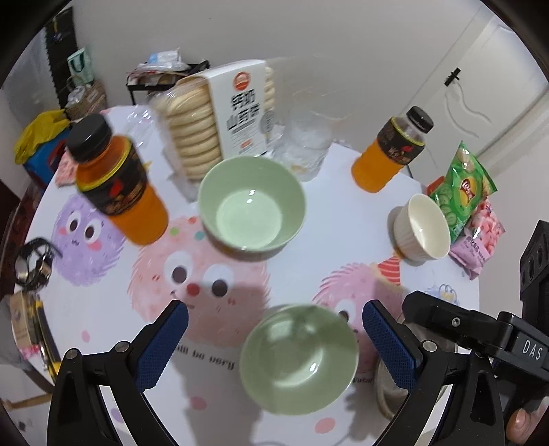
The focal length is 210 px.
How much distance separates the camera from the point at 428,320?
9.2 cm

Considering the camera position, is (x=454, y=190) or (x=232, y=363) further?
(x=454, y=190)

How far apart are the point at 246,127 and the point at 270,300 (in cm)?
22.1

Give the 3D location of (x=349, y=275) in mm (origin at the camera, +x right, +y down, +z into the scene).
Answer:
(102, 47, 277)

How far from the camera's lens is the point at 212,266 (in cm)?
24.4

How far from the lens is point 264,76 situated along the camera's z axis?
0.665ft

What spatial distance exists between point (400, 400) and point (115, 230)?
0.481 metres

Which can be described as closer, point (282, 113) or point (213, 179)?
point (213, 179)

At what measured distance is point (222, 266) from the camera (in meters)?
0.247

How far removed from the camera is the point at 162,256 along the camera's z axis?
23.4 centimetres

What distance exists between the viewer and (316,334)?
0.782 feet

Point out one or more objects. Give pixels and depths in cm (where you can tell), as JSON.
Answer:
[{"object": "clear glass", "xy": [305, 144]}, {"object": "cream bowl", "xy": [422, 227], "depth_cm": 33.0}, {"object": "biscuit box", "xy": [219, 116], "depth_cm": 19.8}, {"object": "cartoon-print table", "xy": [113, 319], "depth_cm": 19.3}, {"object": "watch", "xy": [34, 264]}]

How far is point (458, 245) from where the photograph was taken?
320 mm

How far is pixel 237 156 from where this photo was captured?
0.755 ft

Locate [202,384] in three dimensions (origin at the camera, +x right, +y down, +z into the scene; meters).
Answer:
(-0.085, 0.167, 0.194)

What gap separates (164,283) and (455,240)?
529mm

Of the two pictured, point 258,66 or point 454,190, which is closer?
point 258,66

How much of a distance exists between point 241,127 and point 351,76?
2.427ft
